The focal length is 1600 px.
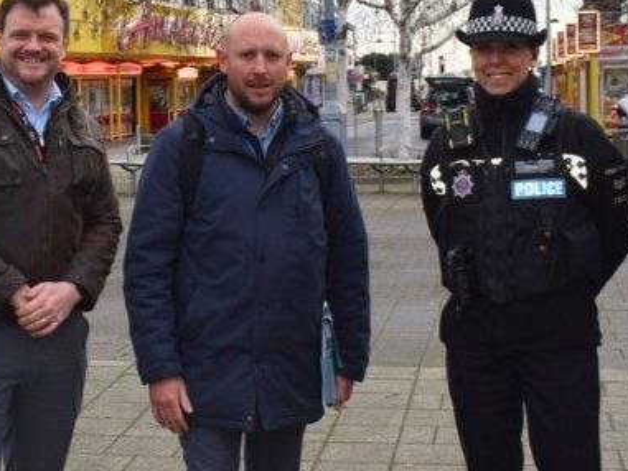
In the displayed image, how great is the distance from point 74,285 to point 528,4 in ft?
5.07

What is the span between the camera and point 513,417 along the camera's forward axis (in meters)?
4.71

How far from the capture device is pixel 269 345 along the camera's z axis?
467 cm

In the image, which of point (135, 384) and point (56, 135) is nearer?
point (56, 135)

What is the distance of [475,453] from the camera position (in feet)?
15.5

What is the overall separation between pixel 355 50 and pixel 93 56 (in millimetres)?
8084

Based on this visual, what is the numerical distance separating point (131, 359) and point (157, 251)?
5.36 m

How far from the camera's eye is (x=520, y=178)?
14.9ft

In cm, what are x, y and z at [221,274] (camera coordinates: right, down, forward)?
(-27, 11, 465)

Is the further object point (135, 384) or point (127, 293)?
point (135, 384)

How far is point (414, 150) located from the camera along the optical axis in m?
36.3

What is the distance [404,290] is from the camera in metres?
13.6

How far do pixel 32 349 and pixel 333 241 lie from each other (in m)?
0.97

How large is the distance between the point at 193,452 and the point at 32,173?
954 mm

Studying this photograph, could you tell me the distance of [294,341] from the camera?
4.71m

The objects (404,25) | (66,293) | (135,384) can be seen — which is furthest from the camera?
(404,25)

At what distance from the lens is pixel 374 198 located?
78.5 feet

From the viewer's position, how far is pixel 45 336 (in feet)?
15.3

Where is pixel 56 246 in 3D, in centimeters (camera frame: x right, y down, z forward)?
(-76, 3, 471)

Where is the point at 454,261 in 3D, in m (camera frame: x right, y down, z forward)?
(0.40, 0.07, 4.63)

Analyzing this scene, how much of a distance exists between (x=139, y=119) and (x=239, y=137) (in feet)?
149

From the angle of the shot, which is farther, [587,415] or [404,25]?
[404,25]

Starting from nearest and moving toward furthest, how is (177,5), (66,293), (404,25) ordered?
1. (66,293)
2. (404,25)
3. (177,5)
